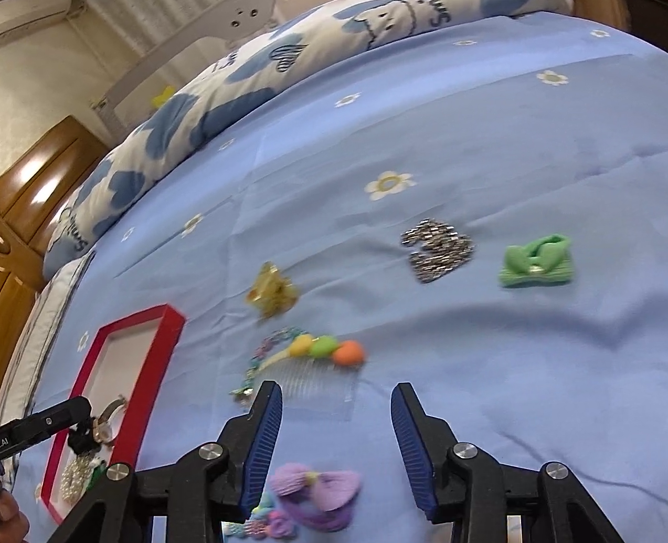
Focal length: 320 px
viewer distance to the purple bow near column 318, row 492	13 cm
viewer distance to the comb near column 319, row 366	20 cm
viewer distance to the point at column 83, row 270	75 cm
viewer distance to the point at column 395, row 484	13 cm
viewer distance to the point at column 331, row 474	14 cm
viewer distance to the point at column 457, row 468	7 cm
